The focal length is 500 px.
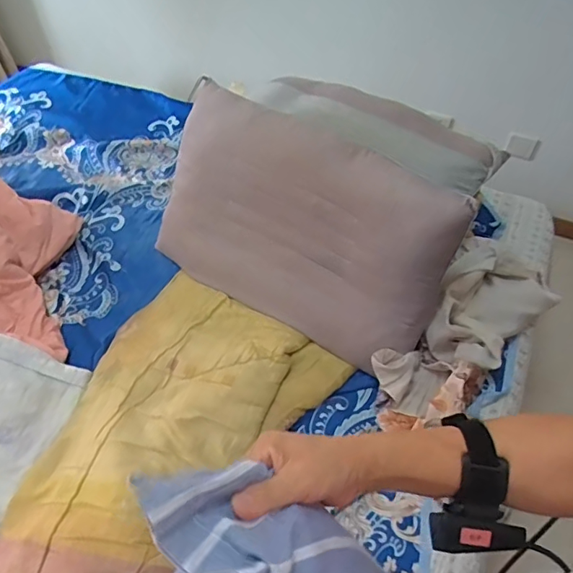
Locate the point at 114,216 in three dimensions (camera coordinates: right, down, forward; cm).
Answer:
(-46.5, -18.8, 134.9)

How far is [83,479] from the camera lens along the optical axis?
32.59 inches

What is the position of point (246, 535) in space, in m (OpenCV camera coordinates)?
(-0.028, 0.172, 0.345)

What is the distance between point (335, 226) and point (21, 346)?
26.38 inches

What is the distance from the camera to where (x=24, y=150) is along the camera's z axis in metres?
1.497

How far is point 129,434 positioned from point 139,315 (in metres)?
0.311

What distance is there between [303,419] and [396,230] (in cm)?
41.4

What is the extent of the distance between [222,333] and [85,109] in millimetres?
1054

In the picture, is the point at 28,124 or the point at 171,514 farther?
the point at 28,124

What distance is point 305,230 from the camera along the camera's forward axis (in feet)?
3.367

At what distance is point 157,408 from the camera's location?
0.941 metres

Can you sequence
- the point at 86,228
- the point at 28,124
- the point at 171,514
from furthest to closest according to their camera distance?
the point at 28,124 > the point at 86,228 > the point at 171,514

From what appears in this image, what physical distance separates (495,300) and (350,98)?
1.877ft

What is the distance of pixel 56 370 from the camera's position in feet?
3.307

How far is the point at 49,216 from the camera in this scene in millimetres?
1207

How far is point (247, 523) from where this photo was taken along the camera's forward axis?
0.358m

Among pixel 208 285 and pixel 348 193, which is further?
pixel 208 285

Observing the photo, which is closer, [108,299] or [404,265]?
[404,265]

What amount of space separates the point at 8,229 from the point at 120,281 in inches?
10.48

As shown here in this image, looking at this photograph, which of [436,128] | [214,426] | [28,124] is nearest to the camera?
[214,426]

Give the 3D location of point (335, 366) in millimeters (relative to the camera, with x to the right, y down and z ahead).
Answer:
(102, 168, 1042)

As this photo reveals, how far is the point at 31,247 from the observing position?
1155 mm

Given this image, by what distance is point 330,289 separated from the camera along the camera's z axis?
1040 millimetres
